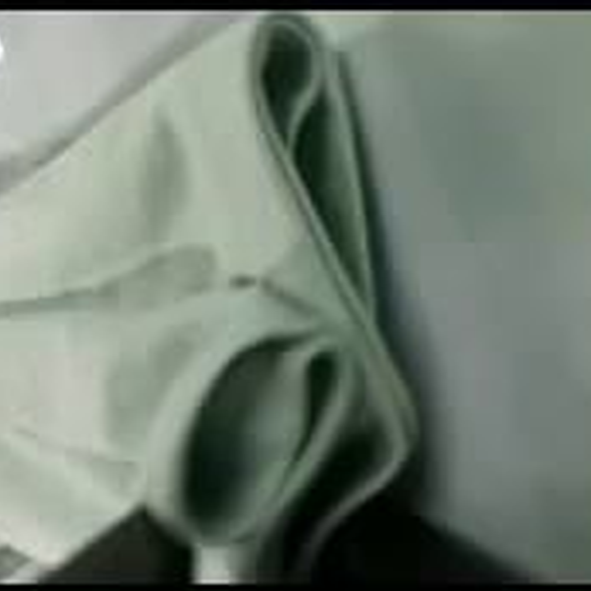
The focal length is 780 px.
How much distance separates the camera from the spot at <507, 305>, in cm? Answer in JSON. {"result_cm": 12.3}
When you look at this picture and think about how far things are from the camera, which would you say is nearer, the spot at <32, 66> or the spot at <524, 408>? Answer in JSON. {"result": "spot at <524, 408>"}
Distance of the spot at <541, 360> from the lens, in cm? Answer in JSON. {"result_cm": 12.2}
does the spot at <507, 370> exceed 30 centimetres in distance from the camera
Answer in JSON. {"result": false}
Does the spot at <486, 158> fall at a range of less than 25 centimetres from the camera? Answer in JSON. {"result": true}
